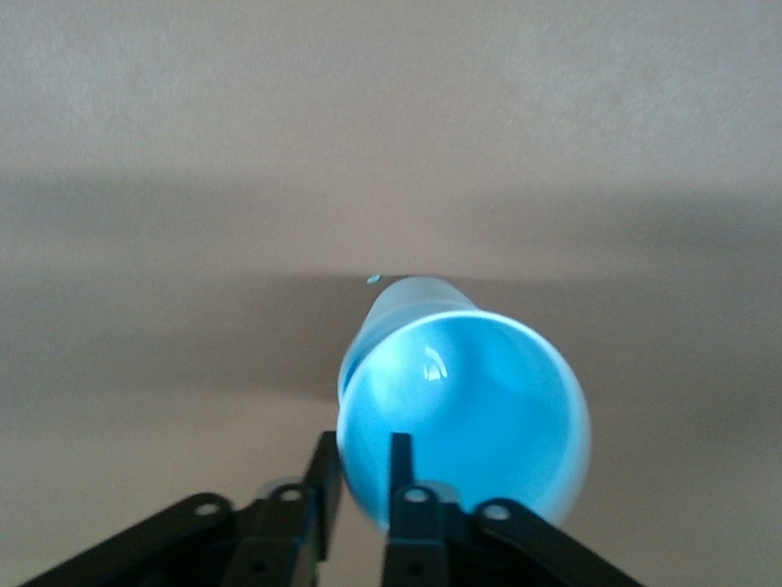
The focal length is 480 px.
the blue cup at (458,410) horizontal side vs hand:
Right.
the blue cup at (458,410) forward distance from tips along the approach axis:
7 cm.
